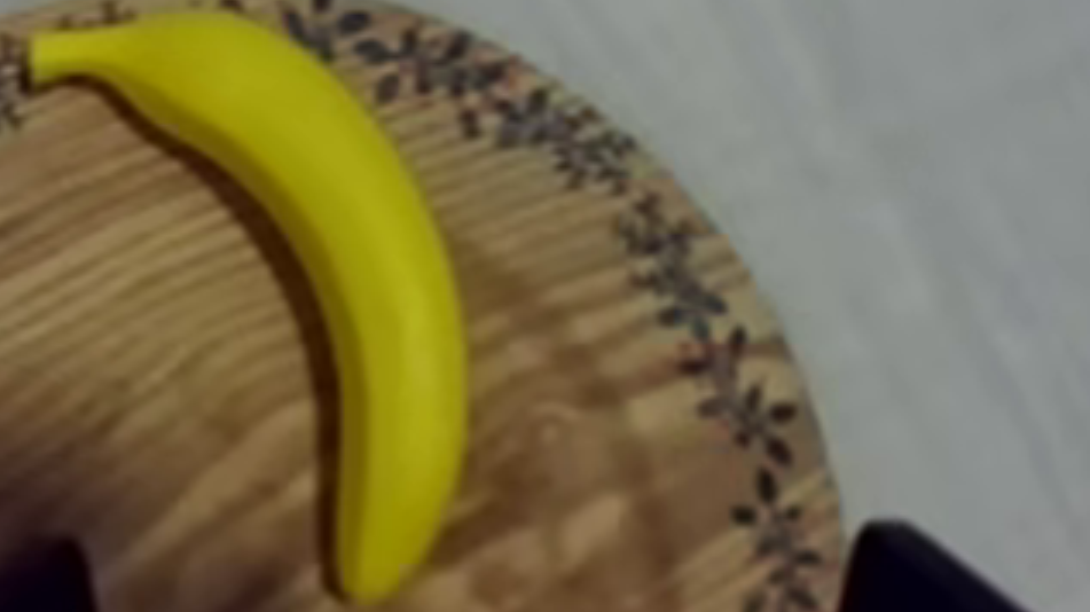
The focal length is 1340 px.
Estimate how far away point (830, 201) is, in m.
0.38
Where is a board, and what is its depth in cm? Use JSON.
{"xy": [39, 355], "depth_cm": 31.6}
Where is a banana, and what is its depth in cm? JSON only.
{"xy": [328, 269], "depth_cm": 30.4}
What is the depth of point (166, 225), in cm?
33.0
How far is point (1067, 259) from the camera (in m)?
0.41
